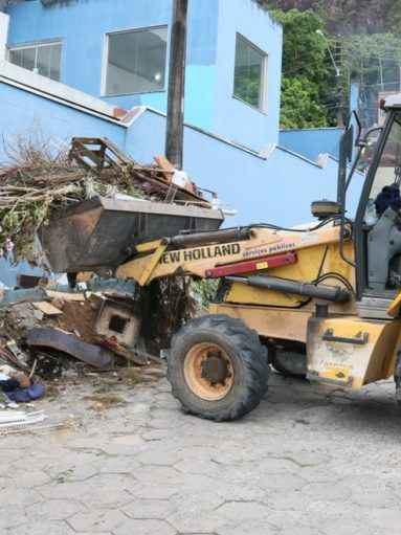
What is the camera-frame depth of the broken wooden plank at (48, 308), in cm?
621.1
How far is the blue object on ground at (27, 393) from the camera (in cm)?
543.4
